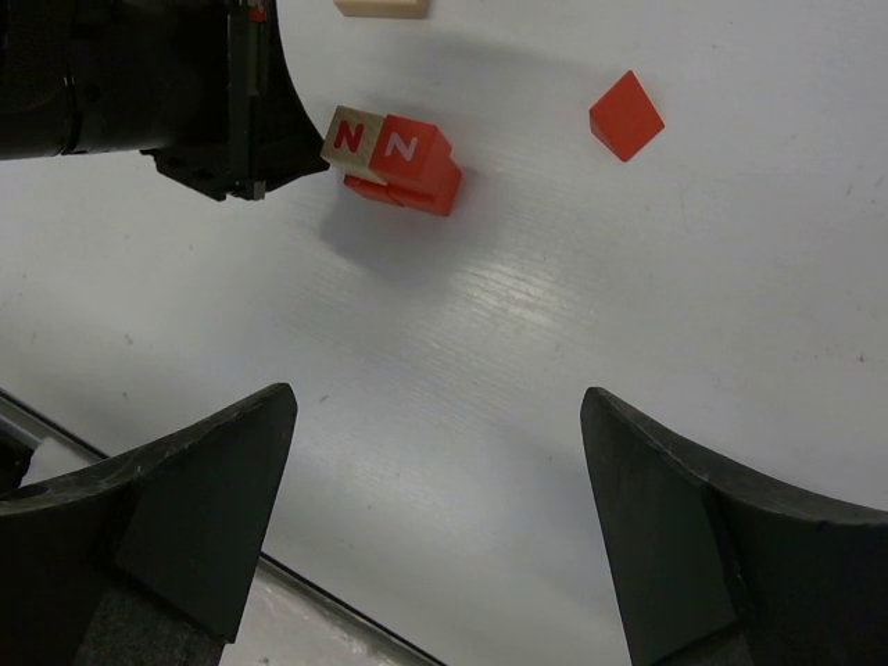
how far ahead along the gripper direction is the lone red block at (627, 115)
19.4 centimeters.
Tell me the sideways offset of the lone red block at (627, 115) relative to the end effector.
9.7 centimeters right.
